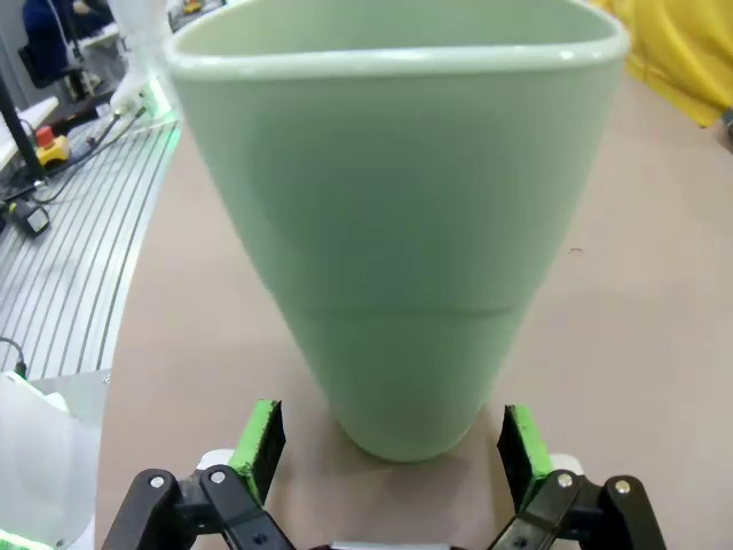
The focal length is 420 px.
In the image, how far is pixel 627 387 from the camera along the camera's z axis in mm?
151

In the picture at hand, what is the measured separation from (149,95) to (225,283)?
27.70 inches

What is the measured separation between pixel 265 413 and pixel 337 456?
52mm

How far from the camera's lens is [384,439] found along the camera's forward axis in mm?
140

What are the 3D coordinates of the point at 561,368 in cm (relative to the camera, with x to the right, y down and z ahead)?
(8.8, 3.5, 16.6)

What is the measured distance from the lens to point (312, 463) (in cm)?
16.5

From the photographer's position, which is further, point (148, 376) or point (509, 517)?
point (148, 376)

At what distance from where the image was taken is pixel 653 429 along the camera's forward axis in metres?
0.135

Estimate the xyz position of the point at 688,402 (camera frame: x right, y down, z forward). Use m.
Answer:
(0.143, 0.050, 0.136)

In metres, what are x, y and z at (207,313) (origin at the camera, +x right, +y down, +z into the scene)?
(-0.091, 0.015, 0.239)

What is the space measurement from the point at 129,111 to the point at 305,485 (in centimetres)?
88.3

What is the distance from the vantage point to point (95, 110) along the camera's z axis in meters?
1.530

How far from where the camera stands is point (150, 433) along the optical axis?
19.0 cm

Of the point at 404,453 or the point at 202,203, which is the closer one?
the point at 404,453

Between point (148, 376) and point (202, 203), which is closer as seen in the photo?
point (148, 376)

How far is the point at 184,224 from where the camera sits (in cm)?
31.1

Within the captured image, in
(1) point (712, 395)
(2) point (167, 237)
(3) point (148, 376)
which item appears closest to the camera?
(1) point (712, 395)

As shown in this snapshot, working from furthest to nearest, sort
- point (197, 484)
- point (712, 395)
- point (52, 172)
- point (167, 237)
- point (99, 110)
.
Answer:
point (99, 110), point (52, 172), point (167, 237), point (712, 395), point (197, 484)

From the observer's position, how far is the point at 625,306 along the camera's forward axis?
175mm

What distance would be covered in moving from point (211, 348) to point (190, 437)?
5.3cm

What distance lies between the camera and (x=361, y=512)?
14.7 centimetres

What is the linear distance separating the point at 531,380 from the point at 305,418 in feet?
0.331

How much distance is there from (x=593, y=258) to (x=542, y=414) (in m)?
0.094
